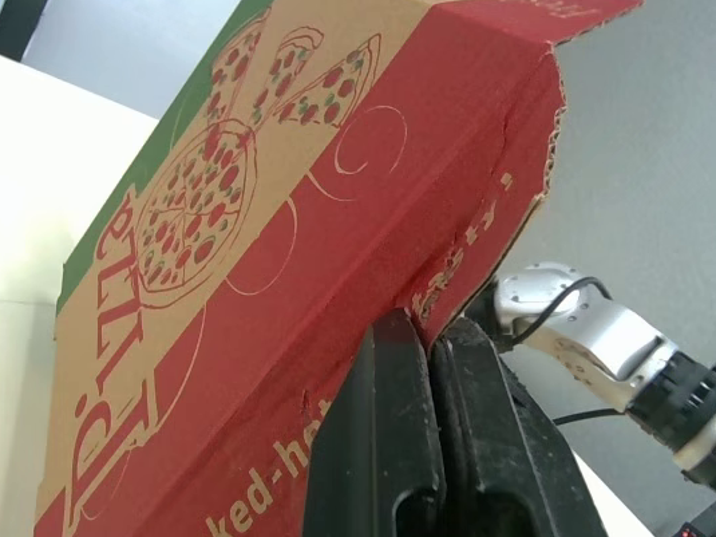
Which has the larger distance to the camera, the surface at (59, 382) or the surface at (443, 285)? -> Of the surface at (59, 382) and the surface at (443, 285), the one with the larger depth is the surface at (59, 382).
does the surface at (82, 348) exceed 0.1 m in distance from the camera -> Yes
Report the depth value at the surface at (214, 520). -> Measured from the camera, the surface at (214, 520) is 0.117 m away.
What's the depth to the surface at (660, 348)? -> Relative to the camera, the surface at (660, 348) sits at a depth of 0.353 m.
